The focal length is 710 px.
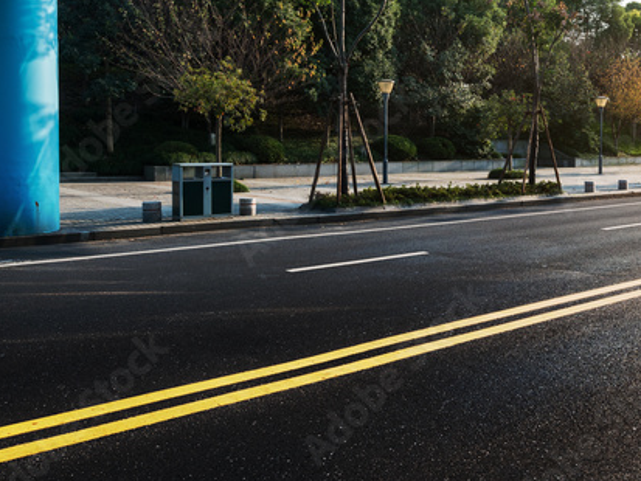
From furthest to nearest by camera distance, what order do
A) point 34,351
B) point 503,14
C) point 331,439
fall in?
point 503,14 > point 34,351 > point 331,439

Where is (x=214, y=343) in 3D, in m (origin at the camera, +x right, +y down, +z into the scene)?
(-0.73, 0.75, 5.76)

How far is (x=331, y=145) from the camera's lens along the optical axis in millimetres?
35229

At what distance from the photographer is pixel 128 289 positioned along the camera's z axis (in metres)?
8.08

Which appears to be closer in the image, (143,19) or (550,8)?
(550,8)

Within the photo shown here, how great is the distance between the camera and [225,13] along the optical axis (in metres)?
31.4

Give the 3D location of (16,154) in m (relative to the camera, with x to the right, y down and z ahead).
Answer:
(-4.59, -1.42, 12.32)

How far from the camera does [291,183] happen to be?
26440 mm

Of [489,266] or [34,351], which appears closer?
[34,351]

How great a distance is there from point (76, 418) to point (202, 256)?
6052 mm

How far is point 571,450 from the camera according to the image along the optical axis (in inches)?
138

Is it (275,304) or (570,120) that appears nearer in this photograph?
(275,304)

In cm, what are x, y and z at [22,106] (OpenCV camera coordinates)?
(-451, -218, 1227)

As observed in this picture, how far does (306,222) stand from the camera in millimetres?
14747

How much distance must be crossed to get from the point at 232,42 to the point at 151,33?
2.86 metres

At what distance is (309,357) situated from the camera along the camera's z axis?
5260 mm

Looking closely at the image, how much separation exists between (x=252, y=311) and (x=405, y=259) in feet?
10.6

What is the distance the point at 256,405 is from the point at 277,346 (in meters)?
1.21

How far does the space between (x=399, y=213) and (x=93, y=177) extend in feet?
50.8

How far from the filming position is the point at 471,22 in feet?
128

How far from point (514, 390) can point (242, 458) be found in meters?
1.70

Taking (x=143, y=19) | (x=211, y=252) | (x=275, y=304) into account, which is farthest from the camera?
(x=143, y=19)

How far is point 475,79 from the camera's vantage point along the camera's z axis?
4017 centimetres
